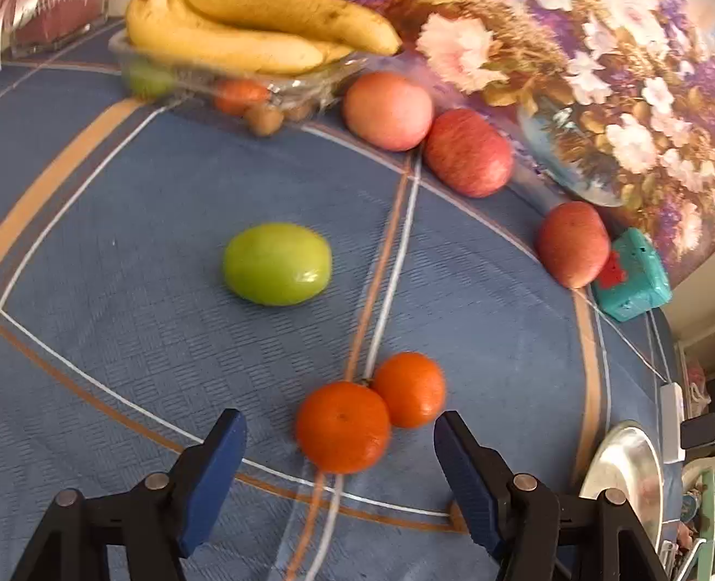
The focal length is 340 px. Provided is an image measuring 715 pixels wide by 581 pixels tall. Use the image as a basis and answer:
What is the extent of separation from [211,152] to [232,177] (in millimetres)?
29

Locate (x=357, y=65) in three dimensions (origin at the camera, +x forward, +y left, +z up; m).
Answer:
(0.218, -0.003, 0.175)

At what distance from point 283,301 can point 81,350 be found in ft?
0.337

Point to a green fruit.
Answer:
(277,263)

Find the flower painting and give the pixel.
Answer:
(605, 50)

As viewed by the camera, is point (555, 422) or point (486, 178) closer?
point (555, 422)

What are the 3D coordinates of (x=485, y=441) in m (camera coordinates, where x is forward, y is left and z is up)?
(0.176, -0.078, -0.088)

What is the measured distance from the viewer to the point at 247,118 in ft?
0.670

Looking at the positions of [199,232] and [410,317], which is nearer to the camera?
[199,232]

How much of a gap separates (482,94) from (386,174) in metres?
0.140

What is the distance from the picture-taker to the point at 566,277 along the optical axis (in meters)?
0.267

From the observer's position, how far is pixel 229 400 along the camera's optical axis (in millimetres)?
136

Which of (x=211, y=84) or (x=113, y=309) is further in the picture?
(x=211, y=84)

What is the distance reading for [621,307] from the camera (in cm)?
29.6

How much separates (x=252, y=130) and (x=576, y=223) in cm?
27.2

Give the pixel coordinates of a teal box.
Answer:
[632,277]

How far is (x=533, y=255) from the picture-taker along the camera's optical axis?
11.08 inches

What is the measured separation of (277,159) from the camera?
210 millimetres

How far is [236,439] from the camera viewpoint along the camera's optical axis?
92 millimetres

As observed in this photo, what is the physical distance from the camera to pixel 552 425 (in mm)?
201
